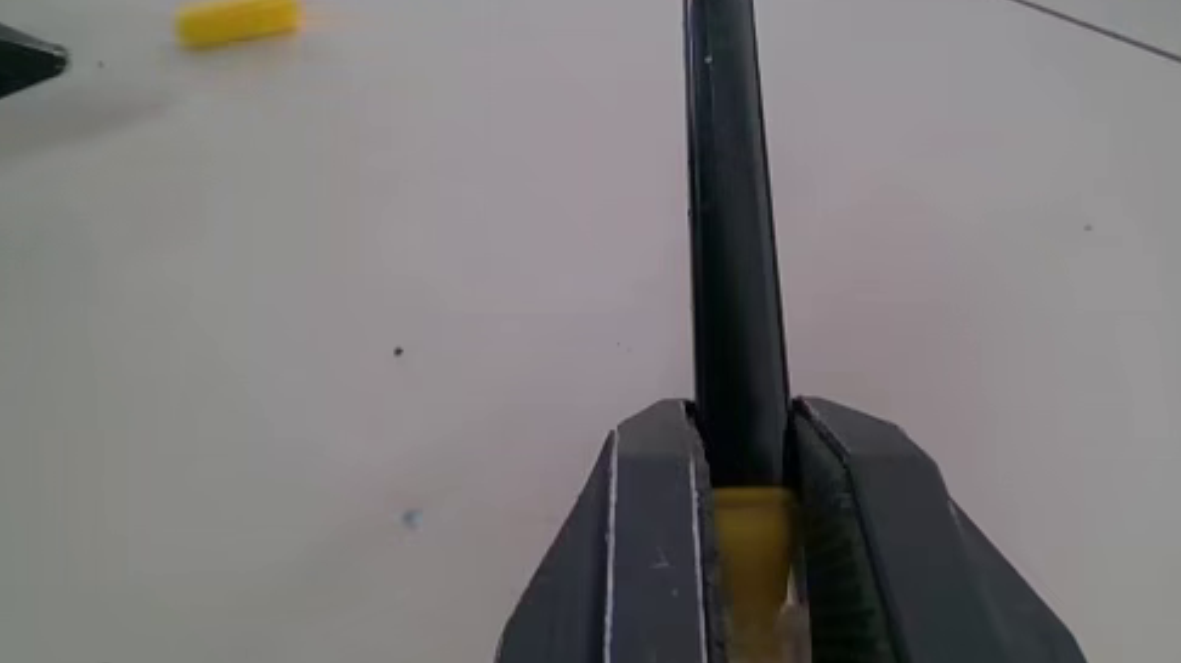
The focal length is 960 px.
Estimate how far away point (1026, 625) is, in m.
0.063
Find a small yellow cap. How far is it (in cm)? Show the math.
Location: (258, 13)
Opposite edges: (176, 27), (300, 5)
Span in pixels = √((300 − 176)² + (27 − 5)²) = 126 px
Physical span ≈ 3.7 cm
Distance = focal length × physical span ÷ span in pixels = 960 × 3.7 ÷ 126 = 28.2 cm
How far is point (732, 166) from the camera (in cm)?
10.6
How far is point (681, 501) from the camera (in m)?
0.074
